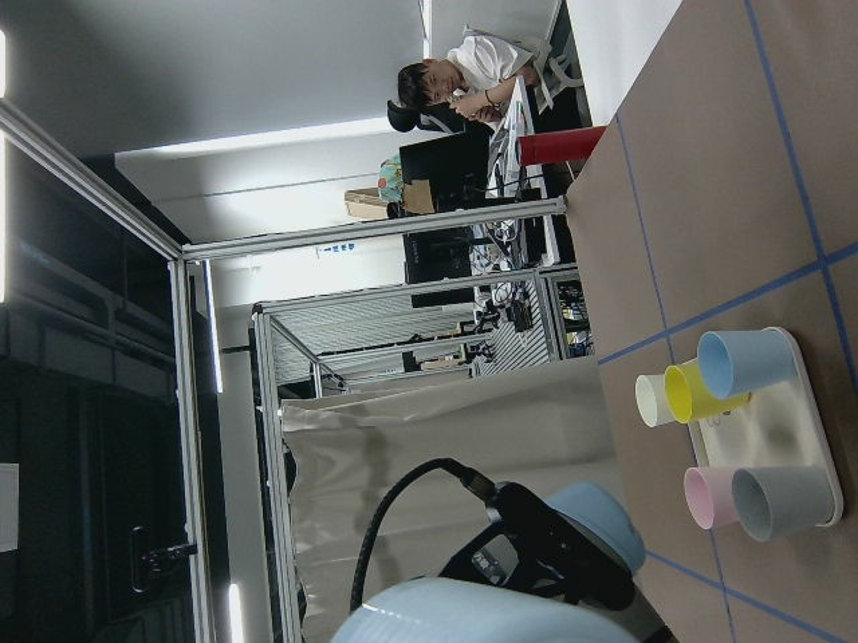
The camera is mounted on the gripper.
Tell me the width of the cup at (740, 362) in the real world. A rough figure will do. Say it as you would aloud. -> six centimetres
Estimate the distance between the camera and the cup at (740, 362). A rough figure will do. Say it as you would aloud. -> sixty-six centimetres
